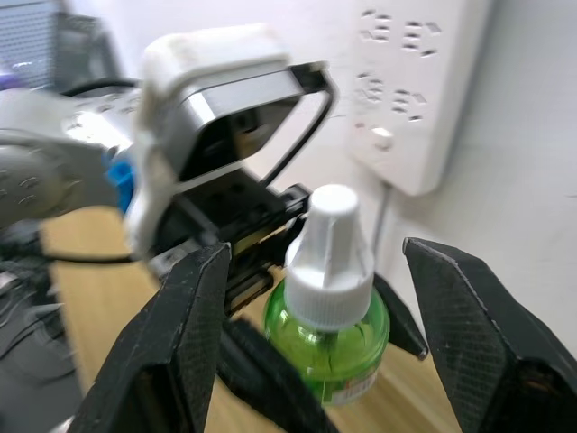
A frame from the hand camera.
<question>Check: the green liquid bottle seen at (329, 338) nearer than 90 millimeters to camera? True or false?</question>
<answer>false</answer>
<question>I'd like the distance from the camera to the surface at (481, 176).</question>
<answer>roughly 228 millimeters</answer>
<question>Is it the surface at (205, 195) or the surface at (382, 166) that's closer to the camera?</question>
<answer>the surface at (205, 195)</answer>
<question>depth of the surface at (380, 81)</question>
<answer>roughly 238 millimeters</answer>
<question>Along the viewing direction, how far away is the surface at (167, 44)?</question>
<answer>roughly 103 millimeters</answer>
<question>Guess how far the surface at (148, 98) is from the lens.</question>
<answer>roughly 111 millimeters</answer>
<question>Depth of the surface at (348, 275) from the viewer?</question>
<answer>roughly 113 millimeters</answer>
